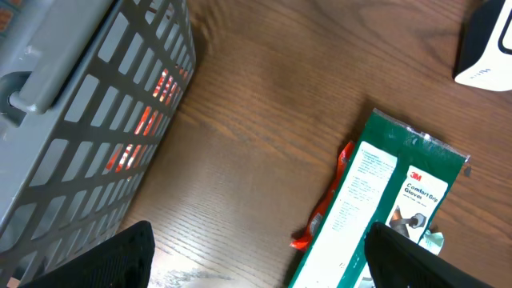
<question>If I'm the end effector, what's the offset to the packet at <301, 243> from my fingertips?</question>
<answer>right 0.060 metres, down 0.210 metres and forward 0.192 metres</answer>
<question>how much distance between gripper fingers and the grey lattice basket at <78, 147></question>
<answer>0.130 metres</answer>
